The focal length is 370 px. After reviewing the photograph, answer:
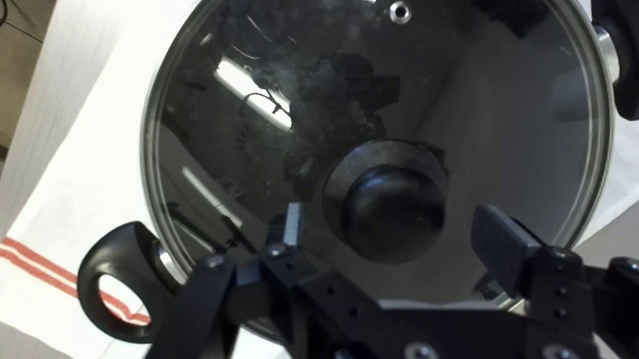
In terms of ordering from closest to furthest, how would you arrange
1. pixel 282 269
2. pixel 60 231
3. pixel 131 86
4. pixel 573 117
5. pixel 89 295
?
pixel 282 269, pixel 573 117, pixel 89 295, pixel 131 86, pixel 60 231

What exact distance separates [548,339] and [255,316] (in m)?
0.08

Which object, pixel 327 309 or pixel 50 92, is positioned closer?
pixel 327 309

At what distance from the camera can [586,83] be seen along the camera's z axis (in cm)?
17.9

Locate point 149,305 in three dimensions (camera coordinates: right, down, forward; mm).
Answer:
(-113, 82, 241)

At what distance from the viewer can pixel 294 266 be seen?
111 millimetres

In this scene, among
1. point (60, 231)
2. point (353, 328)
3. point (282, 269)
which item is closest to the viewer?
point (353, 328)

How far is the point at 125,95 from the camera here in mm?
299

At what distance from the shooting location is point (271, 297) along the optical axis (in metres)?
0.11

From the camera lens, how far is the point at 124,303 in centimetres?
37.6

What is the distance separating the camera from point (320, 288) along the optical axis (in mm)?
94

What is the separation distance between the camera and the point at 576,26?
0.551ft

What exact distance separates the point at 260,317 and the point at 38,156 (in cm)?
31.2

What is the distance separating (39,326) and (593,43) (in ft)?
1.71

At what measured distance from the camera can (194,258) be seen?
209 mm

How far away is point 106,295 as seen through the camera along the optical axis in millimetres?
372

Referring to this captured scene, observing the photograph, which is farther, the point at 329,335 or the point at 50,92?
the point at 50,92

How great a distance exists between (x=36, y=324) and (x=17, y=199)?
14.5 cm

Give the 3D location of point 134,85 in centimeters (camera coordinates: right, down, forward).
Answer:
(-15.1, -7.7, 29.6)

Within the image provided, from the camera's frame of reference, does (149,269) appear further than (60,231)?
No

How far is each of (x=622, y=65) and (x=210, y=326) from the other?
21.9 centimetres

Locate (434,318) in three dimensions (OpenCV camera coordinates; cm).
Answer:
(2.9, 3.5, 9.2)
